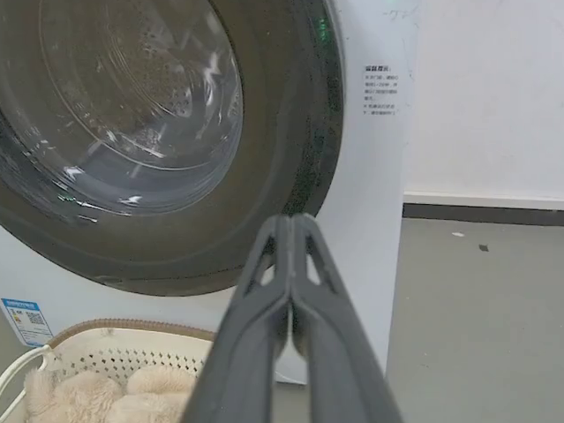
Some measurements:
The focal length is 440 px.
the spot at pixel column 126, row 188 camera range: 0.546 m
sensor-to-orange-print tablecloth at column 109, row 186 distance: no orange-print tablecloth visible
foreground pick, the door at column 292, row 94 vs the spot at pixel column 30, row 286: the door at column 292, row 94
